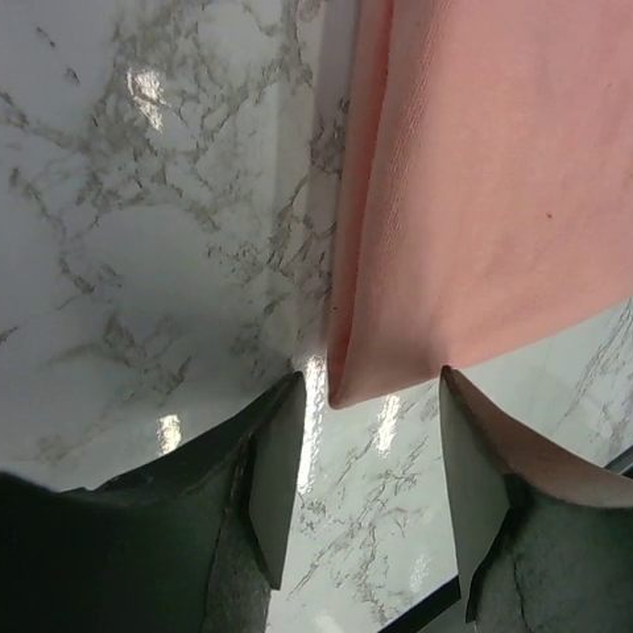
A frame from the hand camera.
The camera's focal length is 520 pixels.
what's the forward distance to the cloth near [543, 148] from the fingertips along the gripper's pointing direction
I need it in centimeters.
Around 4.0 centimeters to go.
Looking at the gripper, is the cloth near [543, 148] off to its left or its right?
Hmm, right.
